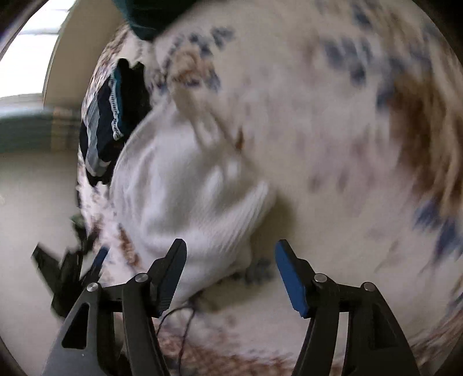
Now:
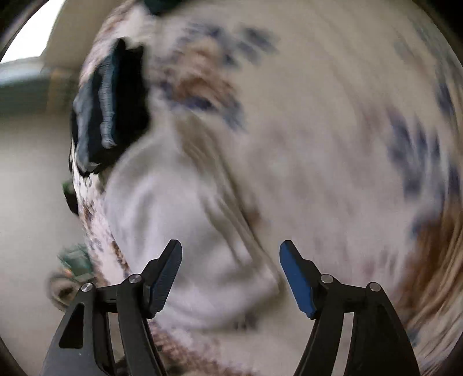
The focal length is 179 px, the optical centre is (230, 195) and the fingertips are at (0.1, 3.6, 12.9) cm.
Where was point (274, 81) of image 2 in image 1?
[236, 53]
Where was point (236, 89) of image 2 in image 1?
[212, 67]
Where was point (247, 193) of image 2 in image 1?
[232, 125]
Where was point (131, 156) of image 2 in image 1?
[136, 130]
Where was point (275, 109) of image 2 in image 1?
[241, 68]
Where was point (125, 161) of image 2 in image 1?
[132, 136]
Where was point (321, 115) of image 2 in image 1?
[272, 60]
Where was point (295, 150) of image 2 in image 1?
[260, 85]
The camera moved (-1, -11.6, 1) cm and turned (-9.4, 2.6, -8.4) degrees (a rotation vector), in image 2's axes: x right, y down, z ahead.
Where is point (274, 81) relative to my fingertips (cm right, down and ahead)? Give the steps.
Match in image 1: (236, 53)
Lens distortion: too large to triangulate
Depth ≈ 15.0 cm
Right of the camera ≈ 4.5 cm
Down from the camera ≈ -11.5 cm
Offset = (right, down, depth) - fingertips = (4.5, -11.5, 15.0) - (0.1, 3.6, 12.9) = (4.4, -15.1, 2.1) cm
Between the fingers? no
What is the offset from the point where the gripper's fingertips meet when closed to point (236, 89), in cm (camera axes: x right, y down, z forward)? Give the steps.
Match in image 1: (212, 67)
Lens distortion: too large to triangulate
Depth ≈ 17.3 cm
Right of the camera ≈ 0.6 cm
Down from the camera ≈ -11.7 cm
Offset = (right, down, depth) - fingertips = (0.6, -11.7, 17.3) - (0.1, 3.6, 12.9) = (0.5, -15.3, 4.4) cm
Between the fingers? no
